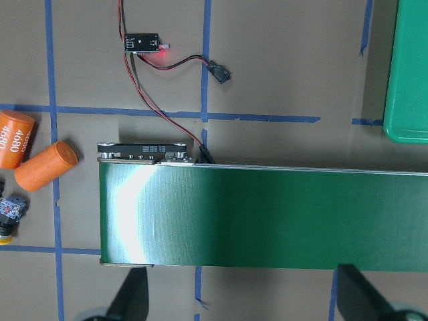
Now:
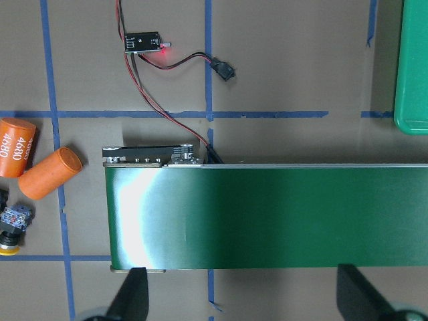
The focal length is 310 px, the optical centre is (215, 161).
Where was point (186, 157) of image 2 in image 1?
[179, 156]
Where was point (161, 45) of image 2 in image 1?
[160, 46]
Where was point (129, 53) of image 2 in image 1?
[128, 53]
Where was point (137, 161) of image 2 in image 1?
[131, 158]
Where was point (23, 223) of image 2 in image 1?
[17, 214]
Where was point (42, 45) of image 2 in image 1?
[44, 41]
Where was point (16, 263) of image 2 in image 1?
[8, 253]
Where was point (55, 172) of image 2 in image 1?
[50, 165]
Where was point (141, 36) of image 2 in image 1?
[141, 37]
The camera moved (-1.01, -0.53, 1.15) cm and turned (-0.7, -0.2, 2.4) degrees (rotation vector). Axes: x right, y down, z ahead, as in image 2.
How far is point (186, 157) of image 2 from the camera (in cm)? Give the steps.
Same point in image 1: (179, 156)
Lens distortion: small
Corrected for the turn = (179, 156) rotated by (0.7, 0.2, -2.4) degrees = (180, 154)
Parallax in x = 180 - 186 = -6 px, too small to triangulate
Depth by eye ~ 44.9 cm
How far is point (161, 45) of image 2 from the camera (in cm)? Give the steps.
Same point in image 1: (160, 46)
Lens distortion: small
Corrected for the turn = (160, 46) rotated by (0.7, 0.2, -2.4) degrees = (156, 44)
Parallax in x = 156 - 161 = -5 px, too small to triangulate
Depth by eye ~ 45.5 cm
